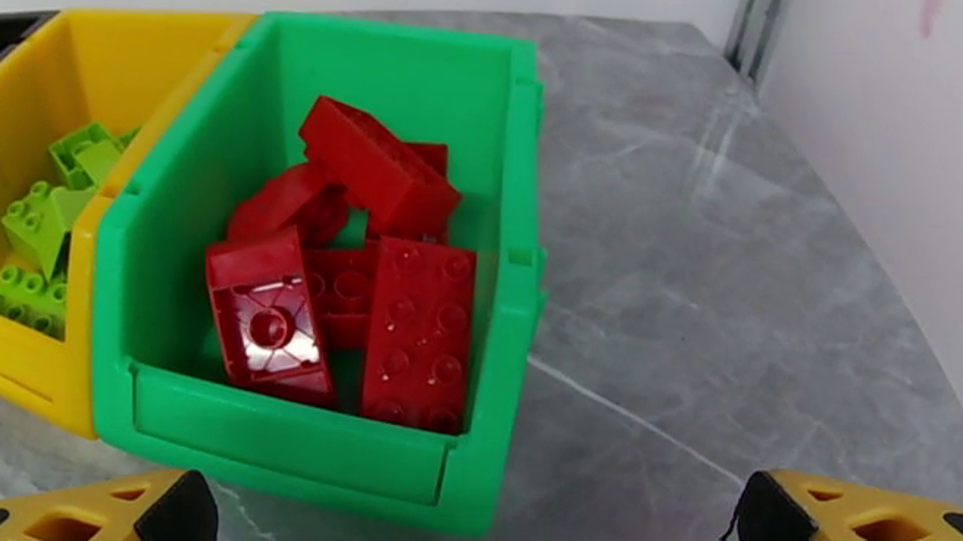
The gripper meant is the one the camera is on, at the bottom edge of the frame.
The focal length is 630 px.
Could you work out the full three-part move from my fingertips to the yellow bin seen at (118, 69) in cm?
Left: 17.6 cm; up: 2.5 cm; forward: 20.8 cm
